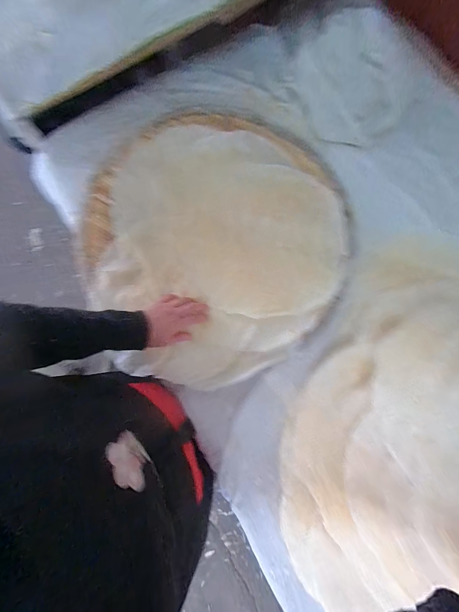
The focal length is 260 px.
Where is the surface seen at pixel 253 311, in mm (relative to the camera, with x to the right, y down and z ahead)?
(50, 12, 545)

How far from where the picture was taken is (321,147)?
0.604 metres

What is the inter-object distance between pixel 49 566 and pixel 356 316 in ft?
1.917

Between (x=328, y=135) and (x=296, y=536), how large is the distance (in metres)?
0.831

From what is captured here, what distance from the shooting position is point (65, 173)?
2.201 feet

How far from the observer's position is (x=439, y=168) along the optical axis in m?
0.646

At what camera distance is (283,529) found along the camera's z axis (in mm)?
490

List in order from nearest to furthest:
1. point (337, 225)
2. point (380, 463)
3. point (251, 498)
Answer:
1. point (380, 463)
2. point (251, 498)
3. point (337, 225)

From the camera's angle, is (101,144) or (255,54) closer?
(101,144)

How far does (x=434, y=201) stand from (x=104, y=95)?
855mm

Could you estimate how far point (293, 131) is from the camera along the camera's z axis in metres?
0.613

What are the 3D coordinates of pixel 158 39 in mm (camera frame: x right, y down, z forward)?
(-144, -544, 533)

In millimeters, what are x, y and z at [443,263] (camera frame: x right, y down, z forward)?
(464, -93, 567)

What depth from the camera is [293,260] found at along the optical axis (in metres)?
0.577

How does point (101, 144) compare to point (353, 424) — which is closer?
point (353, 424)

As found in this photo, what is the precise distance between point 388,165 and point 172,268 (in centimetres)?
56.8

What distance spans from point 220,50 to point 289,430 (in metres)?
0.909

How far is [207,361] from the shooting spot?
52.9cm

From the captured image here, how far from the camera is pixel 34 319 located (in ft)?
1.203

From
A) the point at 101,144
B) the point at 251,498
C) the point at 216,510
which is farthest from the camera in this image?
the point at 216,510

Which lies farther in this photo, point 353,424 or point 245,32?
point 245,32

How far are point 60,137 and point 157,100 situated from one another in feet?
0.862

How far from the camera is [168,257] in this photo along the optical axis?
0.584m
